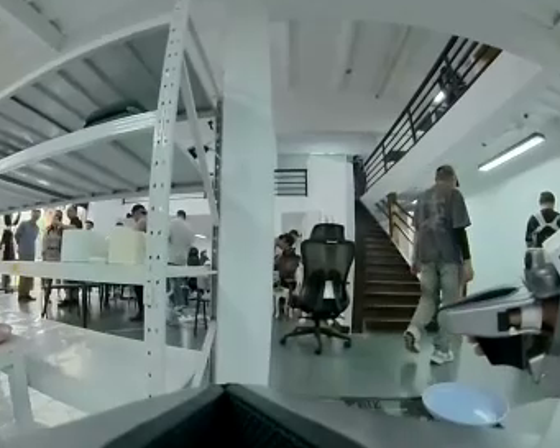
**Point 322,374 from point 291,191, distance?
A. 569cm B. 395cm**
A. 569cm

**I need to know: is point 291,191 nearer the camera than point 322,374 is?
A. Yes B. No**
B. No

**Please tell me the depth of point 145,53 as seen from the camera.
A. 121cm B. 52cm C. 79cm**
C. 79cm

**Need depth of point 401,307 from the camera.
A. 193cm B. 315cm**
B. 315cm

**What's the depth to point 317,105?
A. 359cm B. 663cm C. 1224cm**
B. 663cm

